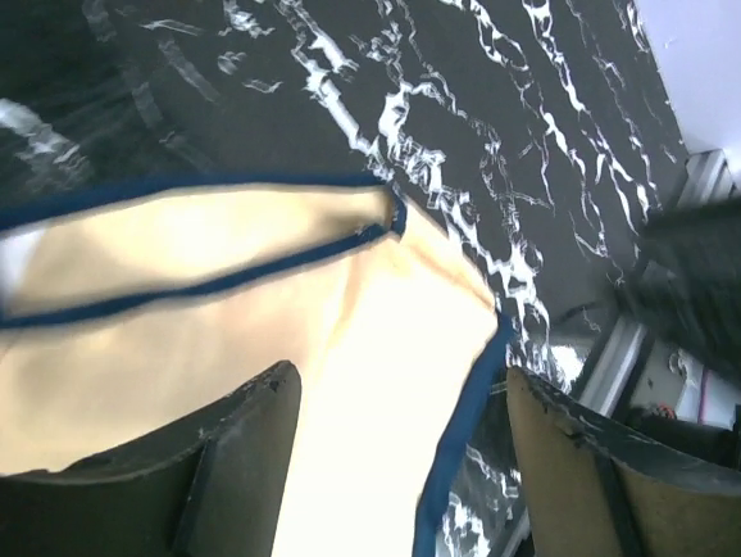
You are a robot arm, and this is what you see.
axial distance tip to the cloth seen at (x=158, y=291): 3.2 centimetres
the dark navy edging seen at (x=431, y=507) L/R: right
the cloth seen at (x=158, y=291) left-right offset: left: 8.4 centimetres
